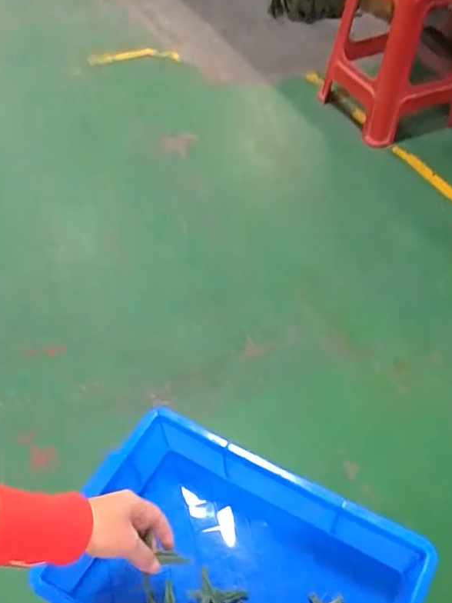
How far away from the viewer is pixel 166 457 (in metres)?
0.692

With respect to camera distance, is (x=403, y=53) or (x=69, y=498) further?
(x=403, y=53)

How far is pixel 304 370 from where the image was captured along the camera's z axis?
1237mm

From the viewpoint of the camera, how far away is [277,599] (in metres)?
0.583

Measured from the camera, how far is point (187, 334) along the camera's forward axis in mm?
1347

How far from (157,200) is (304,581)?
1376 millimetres

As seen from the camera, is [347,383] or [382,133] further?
[382,133]

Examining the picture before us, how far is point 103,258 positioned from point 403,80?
109.1cm

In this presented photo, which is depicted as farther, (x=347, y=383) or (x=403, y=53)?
(x=403, y=53)

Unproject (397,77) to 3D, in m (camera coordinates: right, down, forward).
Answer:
(0.524, -0.679, 1.671)

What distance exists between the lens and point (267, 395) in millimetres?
1225

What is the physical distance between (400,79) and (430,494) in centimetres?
126.1

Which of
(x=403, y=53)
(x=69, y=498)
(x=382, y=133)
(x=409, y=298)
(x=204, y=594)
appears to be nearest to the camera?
(x=69, y=498)

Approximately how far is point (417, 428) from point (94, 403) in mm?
731

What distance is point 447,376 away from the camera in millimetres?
1217

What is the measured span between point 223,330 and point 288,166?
2.534 feet

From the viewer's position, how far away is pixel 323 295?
1505mm

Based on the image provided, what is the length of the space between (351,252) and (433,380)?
48.3cm

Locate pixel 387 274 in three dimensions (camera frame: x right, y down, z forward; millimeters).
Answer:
(457, -73, 1495)

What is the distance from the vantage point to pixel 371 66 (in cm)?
197.1

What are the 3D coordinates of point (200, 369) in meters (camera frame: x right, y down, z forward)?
(-0.064, 0.174, 1.302)

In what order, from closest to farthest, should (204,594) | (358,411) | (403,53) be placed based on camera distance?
(204,594) → (358,411) → (403,53)

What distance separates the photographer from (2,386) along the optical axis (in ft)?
3.736
